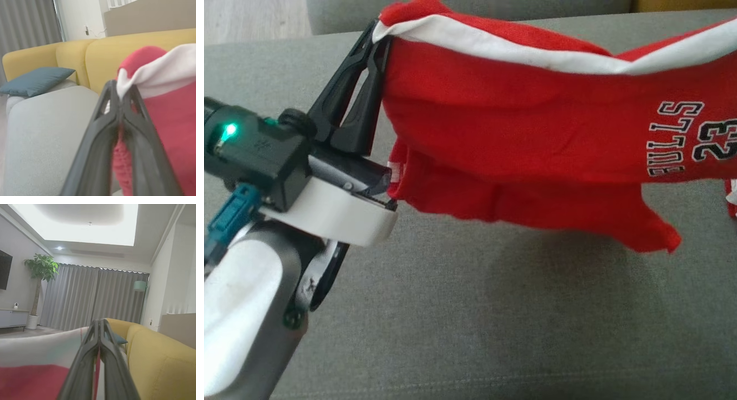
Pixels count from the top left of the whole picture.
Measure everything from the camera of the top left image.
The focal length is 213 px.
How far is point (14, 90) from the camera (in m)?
1.627
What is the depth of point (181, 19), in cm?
107.7
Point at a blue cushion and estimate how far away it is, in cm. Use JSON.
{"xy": [36, 80], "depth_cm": 166.7}
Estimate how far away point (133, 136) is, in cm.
7.4
